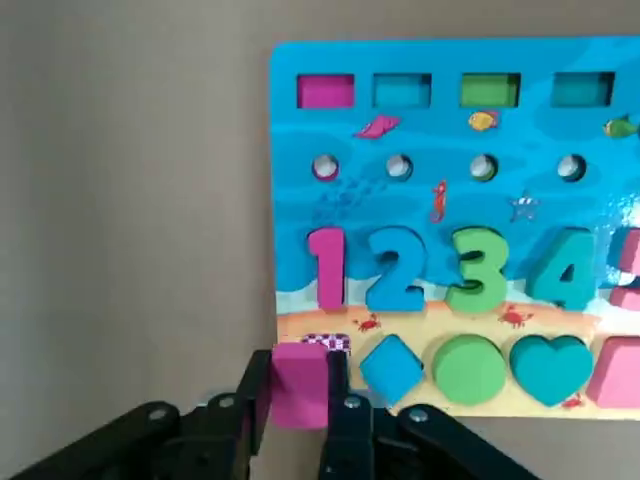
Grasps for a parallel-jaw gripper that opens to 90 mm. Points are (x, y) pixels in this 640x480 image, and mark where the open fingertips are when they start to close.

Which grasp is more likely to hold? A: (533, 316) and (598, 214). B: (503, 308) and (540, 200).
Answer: A

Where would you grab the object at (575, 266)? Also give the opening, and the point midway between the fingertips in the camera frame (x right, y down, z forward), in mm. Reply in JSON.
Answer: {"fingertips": [[528, 250], [604, 298]], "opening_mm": 43, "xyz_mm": [112, 13, 177]}

